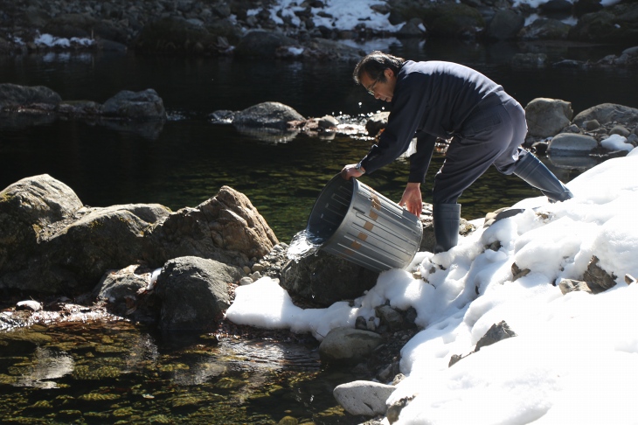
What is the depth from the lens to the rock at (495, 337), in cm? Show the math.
Edges: (473, 350), (515, 334)
True size parallel to the image plane ≈ 27.7 cm
Size in pixels = √((515 - 473)² + (350 - 334)²) = 45 px
Focal length ≈ 740 px
Depth = focal length · true size / size in pixels = 740 · 27.7 / 45 = 455.5 cm
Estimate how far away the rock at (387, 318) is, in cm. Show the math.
Edges: (375, 308), (403, 325)
True size parallel to the image plane ≈ 26.6 cm
Size in pixels = √((403 - 375)² + (325 - 308)²) = 33 px
Depth = focal length · true size / size in pixels = 740 · 26.6 / 33 = 596.5 cm
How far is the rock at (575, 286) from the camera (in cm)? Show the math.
Edges: (558, 286), (587, 285)
True size parallel to the image plane ≈ 18.7 cm
Size in pixels = √((587 - 558)² + (286 - 285)²) = 29 px
Depth = focal length · true size / size in pixels = 740 · 18.7 / 29 = 477.2 cm
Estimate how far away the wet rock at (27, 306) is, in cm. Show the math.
Edges: (15, 304), (42, 307)
True size parallel to the image plane ≈ 26.1 cm
Size in pixels = √((42 - 15)² + (307 - 304)²) = 27 px
Depth = focal length · true size / size in pixels = 740 · 26.1 / 27 = 715.3 cm
